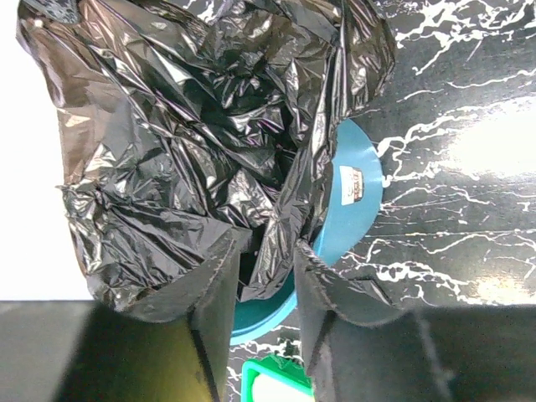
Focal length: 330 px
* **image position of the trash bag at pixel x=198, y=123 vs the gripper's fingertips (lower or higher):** higher
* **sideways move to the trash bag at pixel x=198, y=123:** 0.047 m left
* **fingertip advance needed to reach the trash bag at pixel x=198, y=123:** 0.103 m
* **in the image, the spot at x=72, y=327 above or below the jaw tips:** below
